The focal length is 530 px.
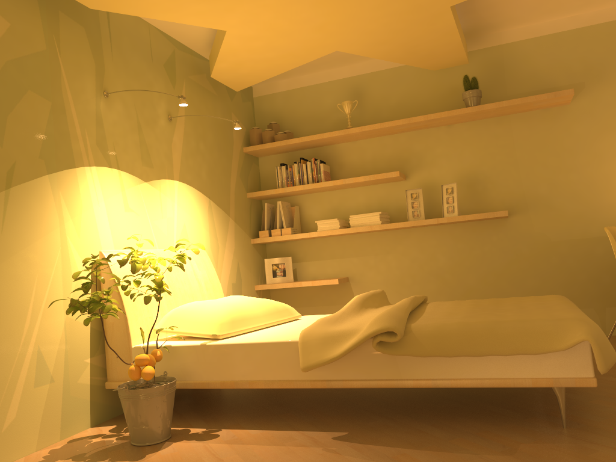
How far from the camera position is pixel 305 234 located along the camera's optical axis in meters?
4.42

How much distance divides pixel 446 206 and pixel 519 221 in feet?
1.89

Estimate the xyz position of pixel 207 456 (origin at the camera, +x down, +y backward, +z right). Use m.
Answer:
(0.89, -2.11, -0.40)

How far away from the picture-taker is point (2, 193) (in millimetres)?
2354

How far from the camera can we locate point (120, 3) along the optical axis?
9.07 ft

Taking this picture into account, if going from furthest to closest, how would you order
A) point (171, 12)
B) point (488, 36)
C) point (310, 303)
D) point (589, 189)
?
point (310, 303)
point (488, 36)
point (589, 189)
point (171, 12)

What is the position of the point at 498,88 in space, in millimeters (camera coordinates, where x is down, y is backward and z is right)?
(-1125, -4201, 1504)

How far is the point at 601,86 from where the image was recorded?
395cm

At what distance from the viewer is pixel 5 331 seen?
7.54 ft

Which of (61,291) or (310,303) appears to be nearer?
(61,291)

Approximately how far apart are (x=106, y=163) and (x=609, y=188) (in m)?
3.47

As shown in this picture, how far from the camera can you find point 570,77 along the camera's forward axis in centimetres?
402

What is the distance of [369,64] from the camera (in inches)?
180

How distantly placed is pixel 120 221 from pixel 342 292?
216 centimetres

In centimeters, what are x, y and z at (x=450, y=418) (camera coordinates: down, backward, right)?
(81, -231, 62)

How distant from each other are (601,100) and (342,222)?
2.14m

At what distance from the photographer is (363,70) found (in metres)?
4.59

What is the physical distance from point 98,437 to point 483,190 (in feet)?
10.5

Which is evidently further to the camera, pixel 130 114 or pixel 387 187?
pixel 387 187

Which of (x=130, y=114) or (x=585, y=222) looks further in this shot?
(x=585, y=222)

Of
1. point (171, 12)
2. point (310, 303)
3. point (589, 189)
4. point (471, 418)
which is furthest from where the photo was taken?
point (310, 303)

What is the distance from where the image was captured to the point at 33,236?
249 cm

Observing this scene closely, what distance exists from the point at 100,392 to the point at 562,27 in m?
4.05
